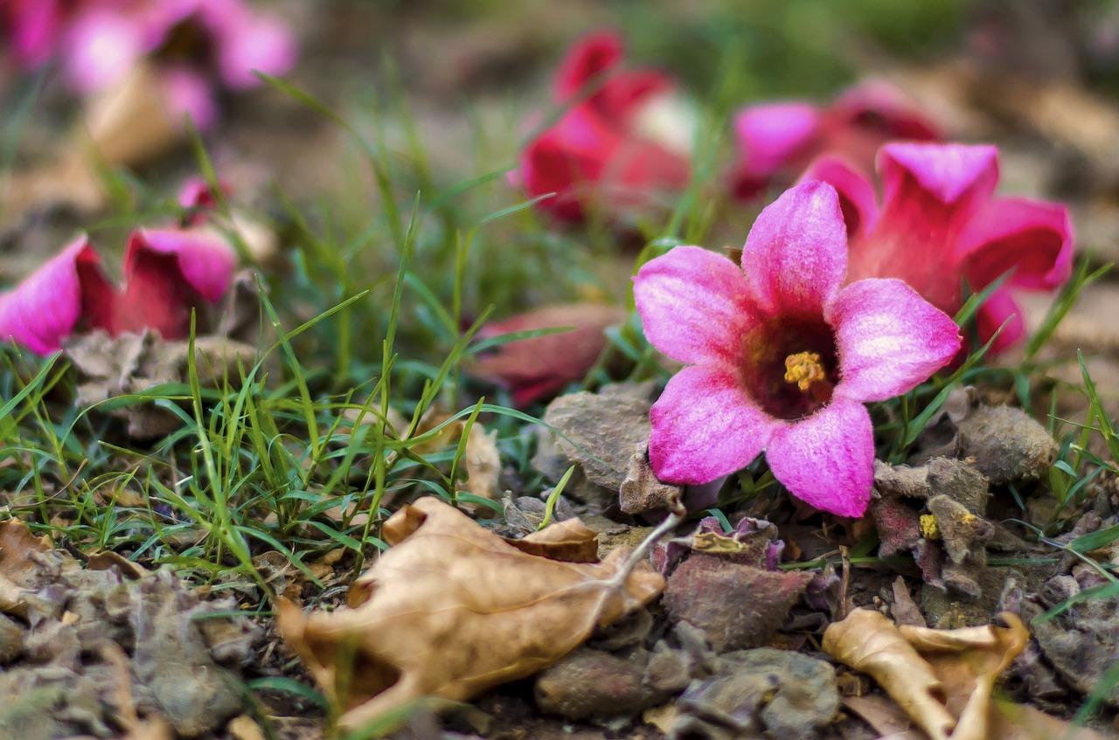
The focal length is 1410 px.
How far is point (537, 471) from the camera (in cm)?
26.8
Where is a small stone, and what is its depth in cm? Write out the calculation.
Location: (732, 599)
Opposite edges: (664, 595), (795, 603)
Size in pixels = √((795 − 664)² + (603 − 595)²) = 131 px
Physical size ≈ 2.1 cm
Distance = focal length × physical size ÷ size in pixels = 1410 × 2.1 ÷ 131 = 22.6 cm
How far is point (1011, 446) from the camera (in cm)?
24.9
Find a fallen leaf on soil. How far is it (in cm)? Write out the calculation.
Location: (454, 615)
Opposite edges: (292, 648), (655, 575)
Size in pixels = √((655 − 292)² + (648 − 575)²) = 370 px
Physical size ≈ 5.7 cm
Distance = focal length × physical size ÷ size in pixels = 1410 × 5.7 ÷ 370 = 21.7 cm
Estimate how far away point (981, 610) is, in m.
0.237
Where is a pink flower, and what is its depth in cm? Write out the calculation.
Location: (783, 355)
Opposite edges: (690, 484), (846, 234)
Size in pixels = √((846 − 690)² + (484 − 234)²) = 295 px
Physical size ≈ 5.0 cm
Distance = focal length × physical size ÷ size in pixels = 1410 × 5.0 ÷ 295 = 23.9 cm
